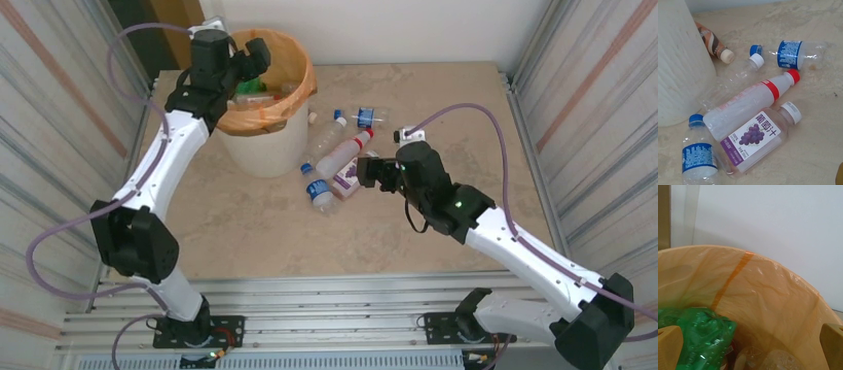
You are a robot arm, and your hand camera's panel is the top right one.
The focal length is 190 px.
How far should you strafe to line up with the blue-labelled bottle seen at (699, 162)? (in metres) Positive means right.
-0.069

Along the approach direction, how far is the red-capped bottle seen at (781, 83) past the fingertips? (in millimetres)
266

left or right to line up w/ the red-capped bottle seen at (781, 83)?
right

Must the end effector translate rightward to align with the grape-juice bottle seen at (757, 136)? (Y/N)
Y

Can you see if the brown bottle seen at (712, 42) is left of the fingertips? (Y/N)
Y

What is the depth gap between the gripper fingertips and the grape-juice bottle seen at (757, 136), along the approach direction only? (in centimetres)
18.2

